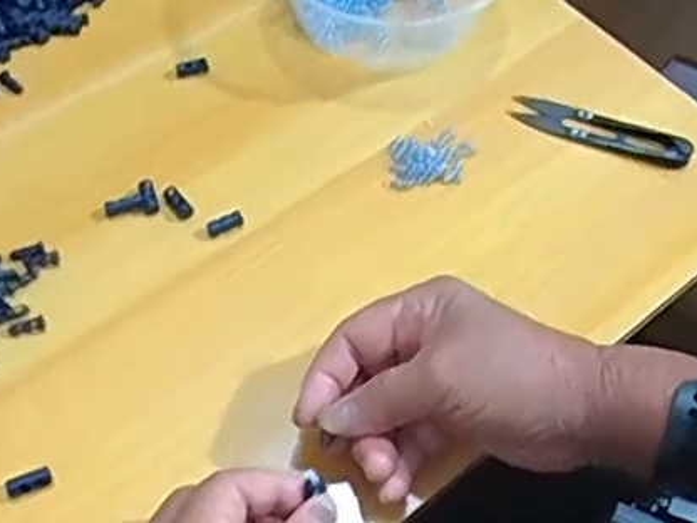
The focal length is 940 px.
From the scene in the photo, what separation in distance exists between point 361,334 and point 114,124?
0.667 ft

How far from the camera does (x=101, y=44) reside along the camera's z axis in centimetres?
55.2

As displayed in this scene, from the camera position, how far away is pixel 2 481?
0.41 meters

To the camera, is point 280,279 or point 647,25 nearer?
point 280,279

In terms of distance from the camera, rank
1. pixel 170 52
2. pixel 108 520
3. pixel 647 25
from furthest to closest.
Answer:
pixel 647 25 → pixel 170 52 → pixel 108 520

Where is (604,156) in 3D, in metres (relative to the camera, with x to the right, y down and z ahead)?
(0.143, -0.059, 0.520)

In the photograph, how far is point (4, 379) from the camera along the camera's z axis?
1.424 ft

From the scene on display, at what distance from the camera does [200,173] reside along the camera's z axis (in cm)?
50.3

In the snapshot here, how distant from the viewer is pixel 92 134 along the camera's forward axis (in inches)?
20.23

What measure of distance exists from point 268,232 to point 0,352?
5.52 inches

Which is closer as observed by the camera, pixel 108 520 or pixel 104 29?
pixel 108 520

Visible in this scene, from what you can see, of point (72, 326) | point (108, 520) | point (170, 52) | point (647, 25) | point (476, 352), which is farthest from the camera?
point (647, 25)

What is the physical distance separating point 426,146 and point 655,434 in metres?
0.22

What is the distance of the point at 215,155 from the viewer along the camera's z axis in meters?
0.51

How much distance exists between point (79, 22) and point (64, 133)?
3.32 inches

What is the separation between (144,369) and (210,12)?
234mm

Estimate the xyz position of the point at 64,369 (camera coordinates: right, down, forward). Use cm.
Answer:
(-13.1, 5.0, 43.8)

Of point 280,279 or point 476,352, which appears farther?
point 280,279

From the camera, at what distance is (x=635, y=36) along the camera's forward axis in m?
1.33

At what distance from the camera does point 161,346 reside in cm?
44.9

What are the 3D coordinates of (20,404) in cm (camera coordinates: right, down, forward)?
(-14.7, 6.4, 42.7)

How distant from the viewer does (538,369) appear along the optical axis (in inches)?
14.29

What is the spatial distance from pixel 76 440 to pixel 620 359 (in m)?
0.24
